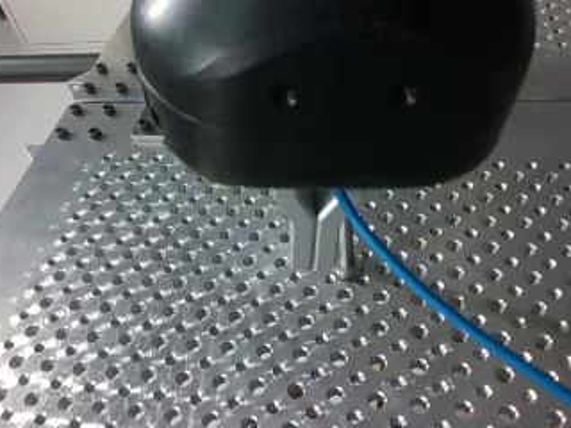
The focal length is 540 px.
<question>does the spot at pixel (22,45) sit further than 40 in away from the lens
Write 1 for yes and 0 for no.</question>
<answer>1</answer>
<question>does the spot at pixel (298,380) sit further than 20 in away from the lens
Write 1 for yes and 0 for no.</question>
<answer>0</answer>
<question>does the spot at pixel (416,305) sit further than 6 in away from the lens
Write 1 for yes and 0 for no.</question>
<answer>1</answer>
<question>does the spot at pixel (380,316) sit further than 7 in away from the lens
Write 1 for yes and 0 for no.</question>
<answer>1</answer>
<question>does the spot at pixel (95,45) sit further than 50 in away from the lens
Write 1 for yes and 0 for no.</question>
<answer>1</answer>
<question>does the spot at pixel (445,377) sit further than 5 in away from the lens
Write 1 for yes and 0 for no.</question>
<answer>1</answer>
